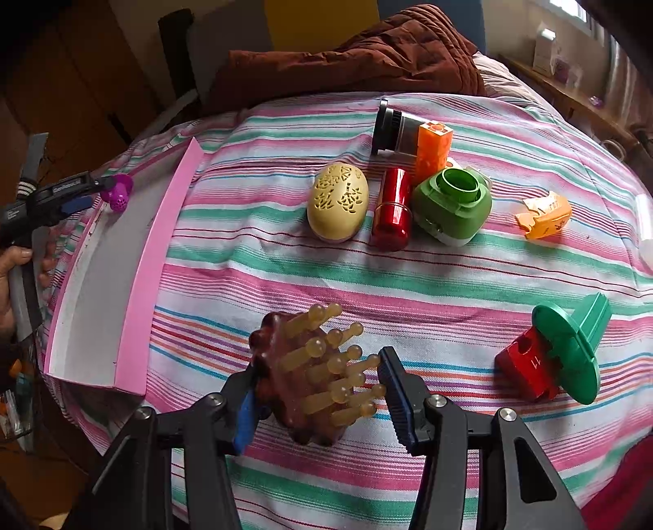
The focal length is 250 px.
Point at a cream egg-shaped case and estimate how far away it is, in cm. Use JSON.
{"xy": [338, 202], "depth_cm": 16.1}
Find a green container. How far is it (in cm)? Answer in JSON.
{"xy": [453, 206], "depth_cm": 13.7}
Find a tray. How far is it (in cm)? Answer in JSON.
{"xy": [138, 285], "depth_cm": 15.0}
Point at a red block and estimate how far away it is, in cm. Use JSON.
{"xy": [532, 366], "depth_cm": 9.9}
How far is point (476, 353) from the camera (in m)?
0.12
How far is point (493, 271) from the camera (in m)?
0.15
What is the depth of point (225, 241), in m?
0.19
